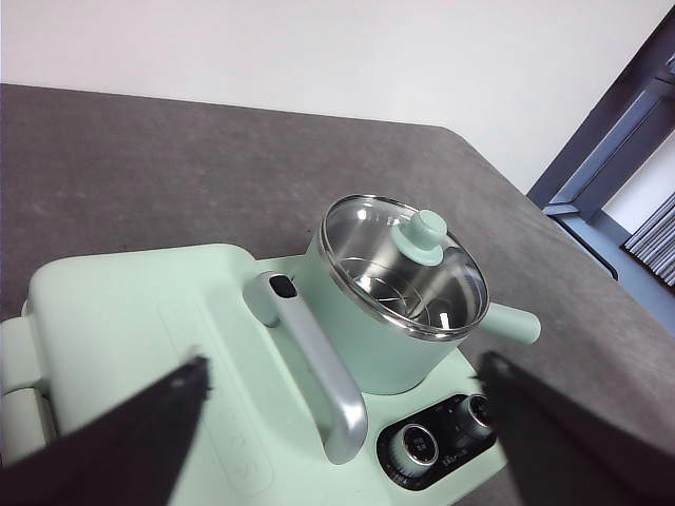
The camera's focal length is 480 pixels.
- Operator check: the green lid knob left or right of TCP?
- right
- Question for the scene: gripper goes 13 cm ahead in its facing direction — is the green lid knob still beyond it? Write 1 for yes and 0 for no.
- 1
